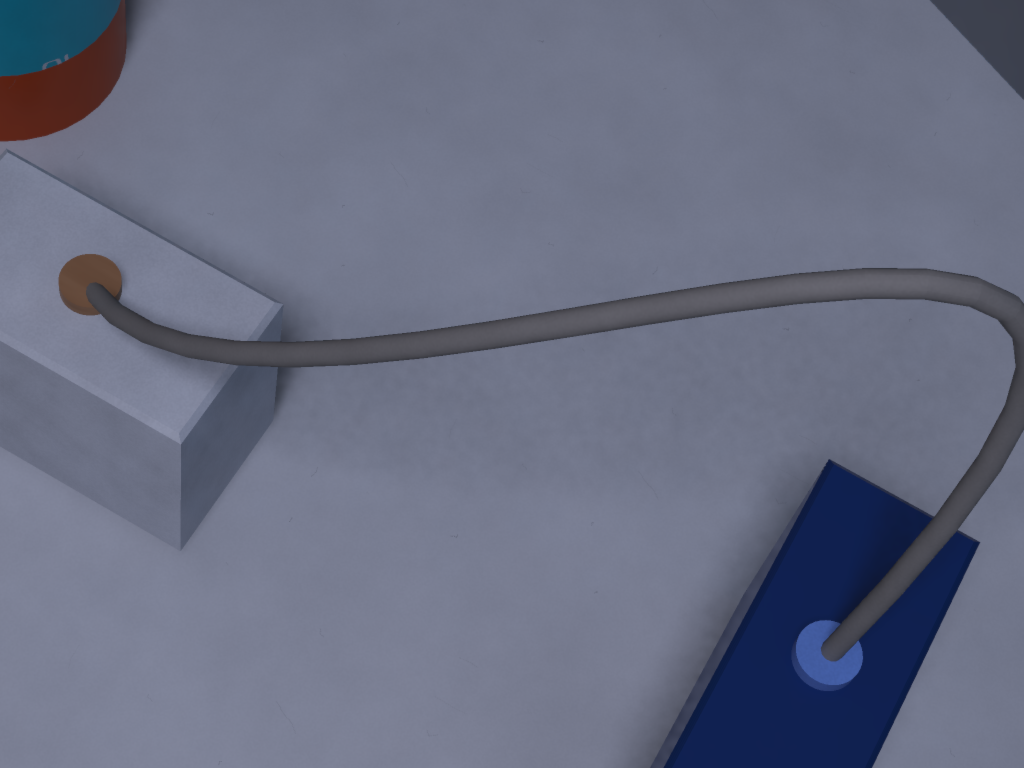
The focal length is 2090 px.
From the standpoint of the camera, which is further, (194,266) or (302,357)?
(194,266)

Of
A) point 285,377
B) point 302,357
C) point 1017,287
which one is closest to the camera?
point 302,357

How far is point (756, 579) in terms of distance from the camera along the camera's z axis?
668 millimetres

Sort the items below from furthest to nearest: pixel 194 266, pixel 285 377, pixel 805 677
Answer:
1. pixel 285 377
2. pixel 194 266
3. pixel 805 677

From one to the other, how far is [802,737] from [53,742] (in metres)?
0.24

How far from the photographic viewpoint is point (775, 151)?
808mm

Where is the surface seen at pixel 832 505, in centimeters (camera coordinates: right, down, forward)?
(9.4, 3.6, 61.2)

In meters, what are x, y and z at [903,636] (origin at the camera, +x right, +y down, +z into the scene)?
(0.111, 0.072, 0.596)

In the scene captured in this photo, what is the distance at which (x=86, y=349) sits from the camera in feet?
2.07

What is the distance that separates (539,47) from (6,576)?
0.29 meters

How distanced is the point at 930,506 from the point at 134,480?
28.1 centimetres

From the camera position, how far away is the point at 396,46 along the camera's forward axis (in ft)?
2.64

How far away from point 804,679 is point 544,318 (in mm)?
164

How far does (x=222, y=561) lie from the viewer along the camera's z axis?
69.7 cm

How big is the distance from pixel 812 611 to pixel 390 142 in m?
0.28

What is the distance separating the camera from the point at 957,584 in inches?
23.91

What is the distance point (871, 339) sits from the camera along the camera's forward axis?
2.539 feet

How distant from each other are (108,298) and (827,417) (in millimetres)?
272

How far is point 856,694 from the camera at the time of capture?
586 millimetres

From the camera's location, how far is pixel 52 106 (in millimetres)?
752

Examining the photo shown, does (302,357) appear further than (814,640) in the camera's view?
No

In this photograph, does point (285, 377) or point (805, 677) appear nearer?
point (805, 677)

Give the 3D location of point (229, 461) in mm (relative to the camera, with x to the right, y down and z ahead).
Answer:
(-94, 26, 693)
